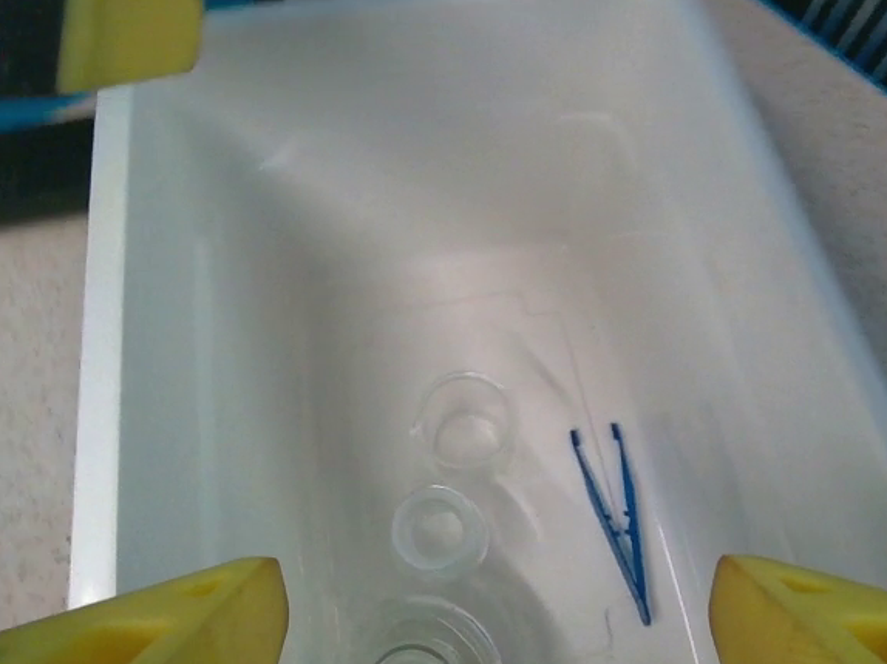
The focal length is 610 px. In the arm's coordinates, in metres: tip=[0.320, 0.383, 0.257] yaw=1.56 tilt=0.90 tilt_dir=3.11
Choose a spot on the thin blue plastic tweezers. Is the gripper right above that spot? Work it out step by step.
Thin blue plastic tweezers: at (629, 558)
Spot straight below the gripper: (485, 627)
Error right in the picture ≈ 0.078 m
Error up in the picture ≈ 0.034 m
Picture right, in the arm's axes = (cos(yaw), sin(yaw)) = (cos(1.56), sin(1.56)) = (0.011, 1.000)
Picture up, in the arm's axes = (-sin(yaw), cos(yaw)) = (-1.000, 0.011)
Move = error right × picture right + error up × picture up = 0.078 × (0.011, 1.000) + 0.034 × (-1.000, 0.011) = (-0.033, 0.078) m
Goal = tip + move = (0.320, 0.383) + (-0.033, 0.078) = (0.287, 0.461) m
Distance to move = √((-0.033)² + 0.078²) = 0.085 m
Lined up (within 0.02 m)? 0.085 ≥ 0.02, so no
